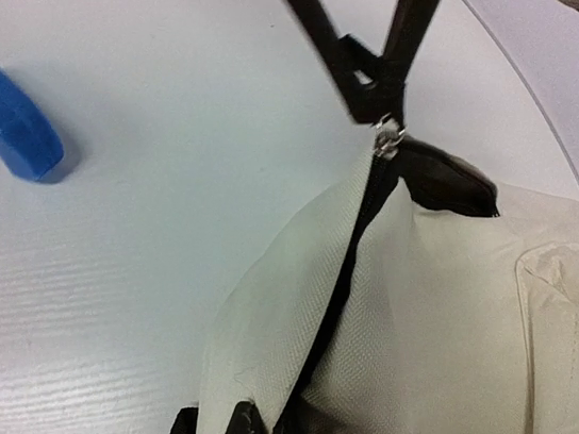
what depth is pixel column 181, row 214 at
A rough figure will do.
Close to 23 cm.

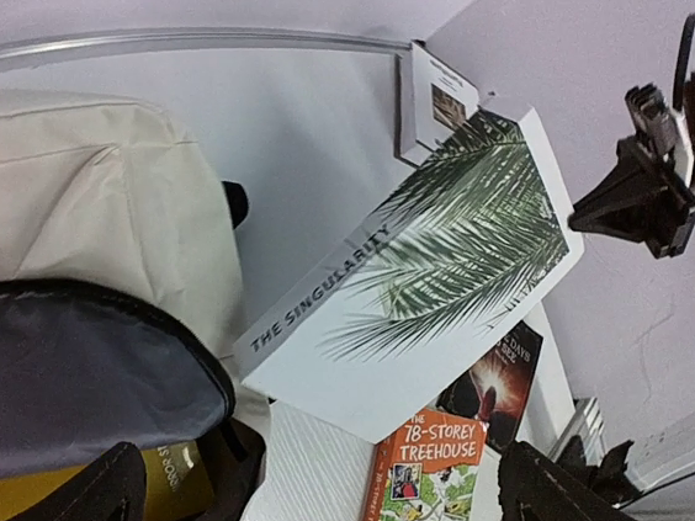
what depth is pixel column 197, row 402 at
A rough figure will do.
Close to 24 cm.

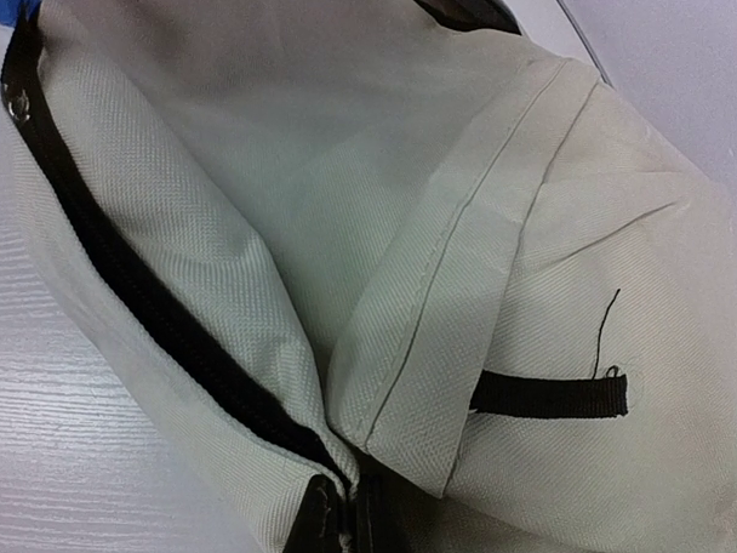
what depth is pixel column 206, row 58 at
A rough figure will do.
Close to 14 cm.

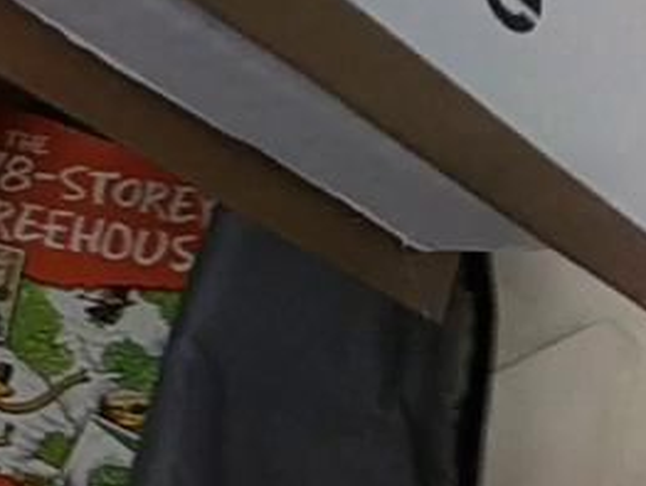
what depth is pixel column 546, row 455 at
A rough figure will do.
Close to 34 cm.

